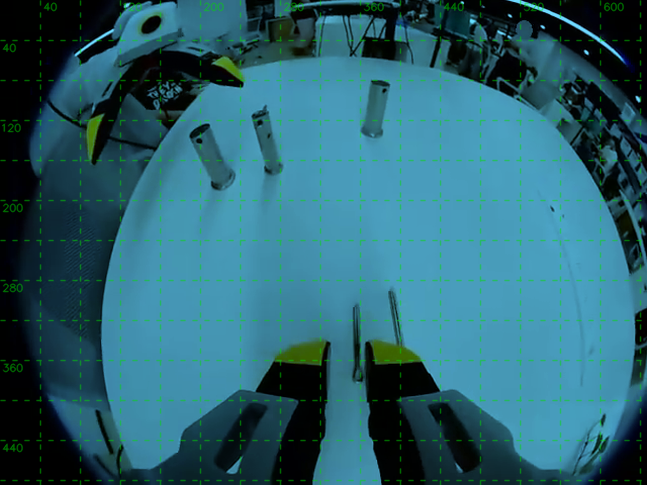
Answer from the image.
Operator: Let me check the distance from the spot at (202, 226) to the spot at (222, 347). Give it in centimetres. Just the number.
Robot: 10.3
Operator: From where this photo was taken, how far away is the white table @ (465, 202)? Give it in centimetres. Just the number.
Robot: 17.9
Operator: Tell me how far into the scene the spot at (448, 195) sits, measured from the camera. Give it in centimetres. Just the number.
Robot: 18.2
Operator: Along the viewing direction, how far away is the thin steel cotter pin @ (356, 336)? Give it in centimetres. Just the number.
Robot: 12.8
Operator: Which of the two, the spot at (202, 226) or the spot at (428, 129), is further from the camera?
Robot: spot at (428, 129)
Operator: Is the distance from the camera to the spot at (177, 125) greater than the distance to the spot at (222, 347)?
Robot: Yes
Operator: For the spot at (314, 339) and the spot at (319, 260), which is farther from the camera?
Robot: spot at (319, 260)
